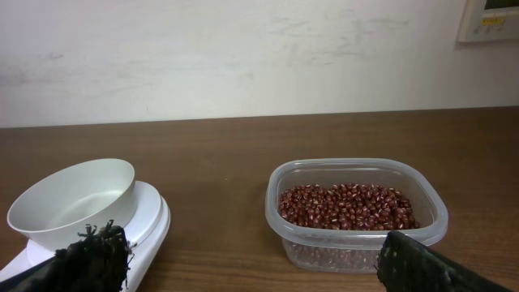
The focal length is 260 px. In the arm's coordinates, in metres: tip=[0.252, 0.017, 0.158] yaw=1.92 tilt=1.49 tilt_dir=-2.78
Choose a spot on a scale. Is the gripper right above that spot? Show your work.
Scale: pixel (147, 227)
Where the gripper would land: below the image
Offset right in the image ≈ -0.137 m
Offset up in the image ≈ 0.144 m
Image right, in the arm's axes = (cos(yaw), sin(yaw)) = (cos(1.92), sin(1.92)) = (-0.342, 0.940)
Image up, in the arm's axes = (-sin(yaw), cos(yaw)) = (-0.940, -0.342)
Move = offset right × image right + offset up × image up = -0.137 × (-0.342, 0.940) + 0.144 × (-0.940, -0.342) = (-0.089, -0.178) m
New position = tip + move = (0.252, 0.017) + (-0.089, -0.178) = (0.163, -0.161) m
Distance to move = √((-0.089)² + (-0.178)²) = 0.199 m
Lined up (within 0.02 m)? 0.199 ≥ 0.02, so no
